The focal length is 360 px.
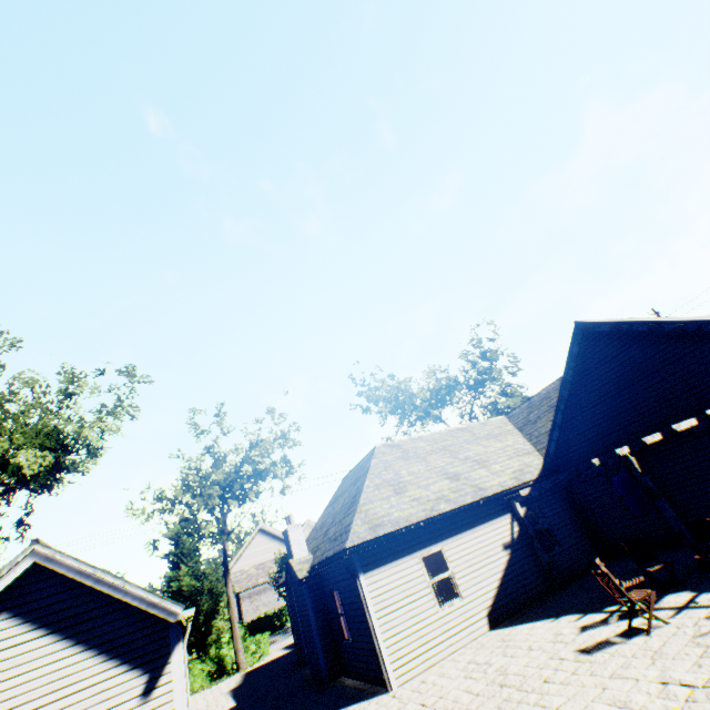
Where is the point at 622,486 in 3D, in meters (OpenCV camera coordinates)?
(13.34, 6.54, 17.67)

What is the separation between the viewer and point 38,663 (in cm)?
737

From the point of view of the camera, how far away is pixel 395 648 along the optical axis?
31.8ft

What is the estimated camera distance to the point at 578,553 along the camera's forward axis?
532 inches

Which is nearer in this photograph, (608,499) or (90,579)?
(90,579)

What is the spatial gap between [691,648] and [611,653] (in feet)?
4.41

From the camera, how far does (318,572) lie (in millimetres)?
13469

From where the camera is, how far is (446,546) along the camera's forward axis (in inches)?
467

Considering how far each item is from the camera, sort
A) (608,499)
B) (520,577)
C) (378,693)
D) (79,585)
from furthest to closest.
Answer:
1. (608,499)
2. (520,577)
3. (378,693)
4. (79,585)

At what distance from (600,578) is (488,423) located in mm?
14928

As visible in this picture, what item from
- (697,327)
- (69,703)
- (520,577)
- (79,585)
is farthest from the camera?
(520,577)

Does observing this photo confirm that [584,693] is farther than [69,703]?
No

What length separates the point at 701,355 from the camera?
35.9 feet

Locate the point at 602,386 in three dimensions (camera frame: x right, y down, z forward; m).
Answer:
(9.42, 1.20, 13.49)

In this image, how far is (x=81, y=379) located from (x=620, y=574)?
97.8 ft

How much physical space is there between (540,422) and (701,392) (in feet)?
27.1

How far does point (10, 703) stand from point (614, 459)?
1525 cm

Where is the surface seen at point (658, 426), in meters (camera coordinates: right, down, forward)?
(10.30, 2.43, 12.05)

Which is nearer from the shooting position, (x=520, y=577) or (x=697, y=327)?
(x=697, y=327)

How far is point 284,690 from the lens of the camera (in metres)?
13.3

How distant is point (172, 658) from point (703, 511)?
51.1ft

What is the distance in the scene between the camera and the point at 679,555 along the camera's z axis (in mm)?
10711

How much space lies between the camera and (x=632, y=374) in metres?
12.6
